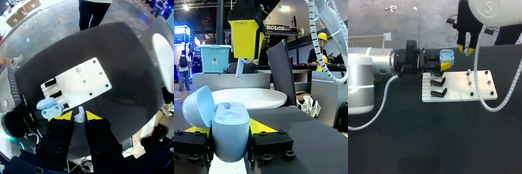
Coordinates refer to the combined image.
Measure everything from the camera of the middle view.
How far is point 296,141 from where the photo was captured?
0.392 meters

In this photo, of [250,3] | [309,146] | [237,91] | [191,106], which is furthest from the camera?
[237,91]

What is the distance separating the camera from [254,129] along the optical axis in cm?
10.9

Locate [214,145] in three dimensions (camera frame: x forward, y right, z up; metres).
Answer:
(0.097, -0.033, -0.047)

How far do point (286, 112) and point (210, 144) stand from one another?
59.1 cm

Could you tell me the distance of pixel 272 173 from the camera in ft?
0.215

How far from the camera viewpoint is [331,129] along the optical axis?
43.5 cm

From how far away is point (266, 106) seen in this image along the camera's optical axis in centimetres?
85.7

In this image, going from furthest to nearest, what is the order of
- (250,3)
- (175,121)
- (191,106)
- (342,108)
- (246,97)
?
(342,108), (246,97), (175,121), (250,3), (191,106)

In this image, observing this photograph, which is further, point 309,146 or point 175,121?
point 175,121

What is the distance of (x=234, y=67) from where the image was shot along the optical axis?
1.427 metres

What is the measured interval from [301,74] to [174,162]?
288.5 cm

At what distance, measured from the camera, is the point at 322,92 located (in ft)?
6.730

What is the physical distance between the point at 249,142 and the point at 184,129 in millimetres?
413

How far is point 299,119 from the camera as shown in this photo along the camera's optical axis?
21.88 inches

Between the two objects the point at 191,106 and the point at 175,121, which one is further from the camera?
the point at 175,121

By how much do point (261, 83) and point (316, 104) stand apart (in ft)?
2.143

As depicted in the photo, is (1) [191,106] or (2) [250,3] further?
(2) [250,3]

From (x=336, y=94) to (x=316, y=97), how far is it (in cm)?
39.3

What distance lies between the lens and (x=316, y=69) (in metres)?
2.347

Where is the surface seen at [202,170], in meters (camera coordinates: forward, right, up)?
(0.064, -0.030, -0.050)

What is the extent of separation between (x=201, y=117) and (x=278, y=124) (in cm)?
45.8

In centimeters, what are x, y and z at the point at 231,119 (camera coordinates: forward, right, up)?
(9.7, -2.0, -2.4)
